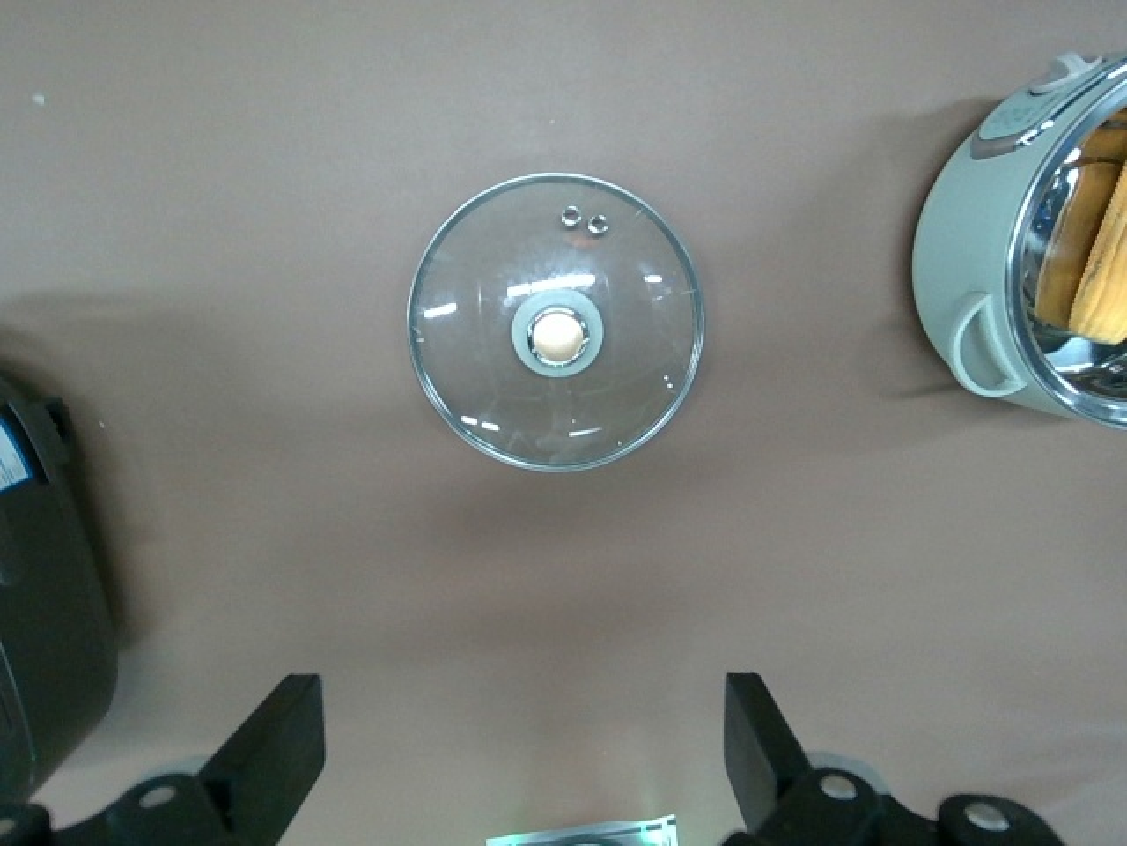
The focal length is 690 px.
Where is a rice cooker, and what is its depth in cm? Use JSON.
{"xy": [1018, 256], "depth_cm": 42.8}
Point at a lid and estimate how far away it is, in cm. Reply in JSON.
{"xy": [557, 318], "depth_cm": 50.4}
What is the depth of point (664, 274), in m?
0.55
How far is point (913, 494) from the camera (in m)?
0.61
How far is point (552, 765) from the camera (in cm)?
66.7
